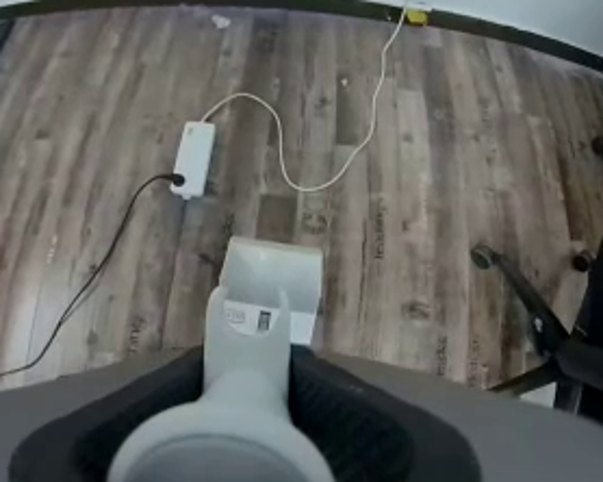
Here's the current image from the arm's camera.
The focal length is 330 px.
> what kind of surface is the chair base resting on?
It's on a brownish-grey wood-look plank floor.
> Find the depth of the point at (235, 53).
94.2 centimeters.
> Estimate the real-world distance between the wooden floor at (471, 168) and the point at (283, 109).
59.3 centimeters.
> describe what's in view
A pale gripper or tool at the bottom of the frame points at a floor where a white power strip with a white cord and a black cable lies, with part of a black wheeled chair base on the right.
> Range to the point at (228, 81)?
92.1 centimeters.
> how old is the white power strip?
Can't tell the power strip's age from a photo.
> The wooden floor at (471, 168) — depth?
93.5 centimeters.
